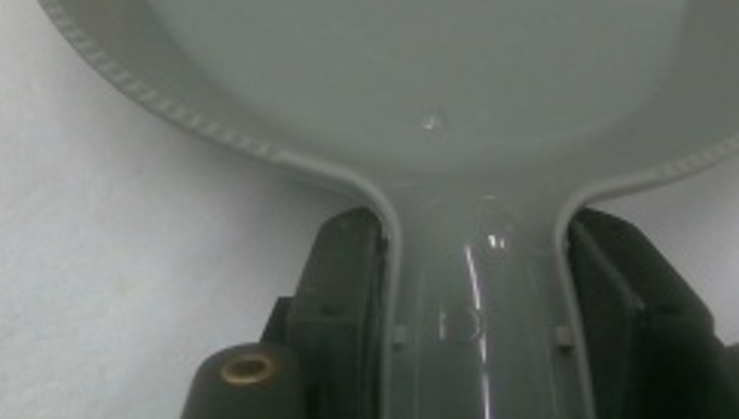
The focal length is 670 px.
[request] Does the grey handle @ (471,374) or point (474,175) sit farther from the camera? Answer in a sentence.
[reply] Of the grey handle @ (471,374) and point (474,175), the more remote from the camera is point (474,175).
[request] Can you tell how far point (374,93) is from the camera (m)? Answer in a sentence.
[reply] Measured from the camera, point (374,93) is 0.141 m away.
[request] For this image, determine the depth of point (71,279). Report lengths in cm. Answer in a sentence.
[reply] The range from the camera to point (71,279) is 12.5 cm.
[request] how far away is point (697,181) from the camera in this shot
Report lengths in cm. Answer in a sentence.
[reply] Relative to the camera, point (697,181) sits at a depth of 14.6 cm.
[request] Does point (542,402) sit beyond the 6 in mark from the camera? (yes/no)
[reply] No
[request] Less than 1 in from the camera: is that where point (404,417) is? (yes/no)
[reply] No
